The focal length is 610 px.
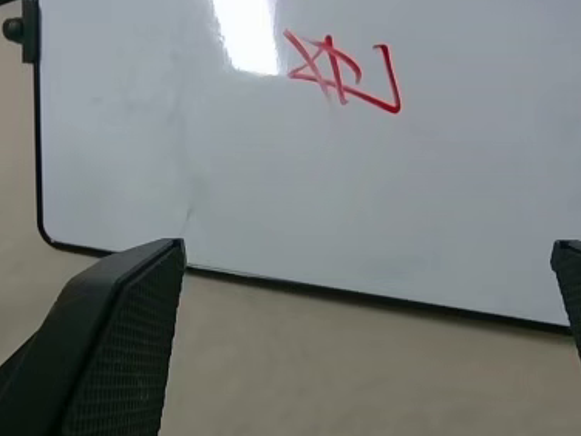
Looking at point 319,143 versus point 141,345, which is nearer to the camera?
point 141,345

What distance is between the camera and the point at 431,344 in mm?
259

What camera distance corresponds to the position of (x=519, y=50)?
23.7 cm

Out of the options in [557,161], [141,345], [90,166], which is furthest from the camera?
[90,166]

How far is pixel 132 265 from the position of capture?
85 millimetres

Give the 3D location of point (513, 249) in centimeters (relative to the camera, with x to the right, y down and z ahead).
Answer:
(9.2, 1.3, 25.0)

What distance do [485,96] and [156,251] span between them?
190mm

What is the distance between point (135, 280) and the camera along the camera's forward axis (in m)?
0.08

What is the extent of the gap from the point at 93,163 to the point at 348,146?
13.8 cm

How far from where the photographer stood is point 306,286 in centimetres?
28.6

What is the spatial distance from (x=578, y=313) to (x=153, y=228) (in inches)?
9.63

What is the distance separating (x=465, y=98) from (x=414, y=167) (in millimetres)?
36

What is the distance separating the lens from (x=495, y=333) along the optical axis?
259 mm

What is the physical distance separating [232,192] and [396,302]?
0.301ft

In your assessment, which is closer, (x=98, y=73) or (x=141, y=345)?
(x=141, y=345)

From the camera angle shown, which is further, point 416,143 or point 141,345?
point 416,143

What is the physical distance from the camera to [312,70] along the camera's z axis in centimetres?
26.8

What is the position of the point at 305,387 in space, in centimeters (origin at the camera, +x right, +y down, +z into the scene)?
(0.6, 6.9, 25.1)

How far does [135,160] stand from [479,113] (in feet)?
0.55

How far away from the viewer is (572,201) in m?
0.24

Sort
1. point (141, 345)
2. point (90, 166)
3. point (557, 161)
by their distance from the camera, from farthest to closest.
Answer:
point (90, 166) > point (557, 161) > point (141, 345)

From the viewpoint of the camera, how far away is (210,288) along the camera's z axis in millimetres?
301

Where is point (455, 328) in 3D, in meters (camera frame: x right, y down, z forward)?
(0.071, 0.048, 0.264)
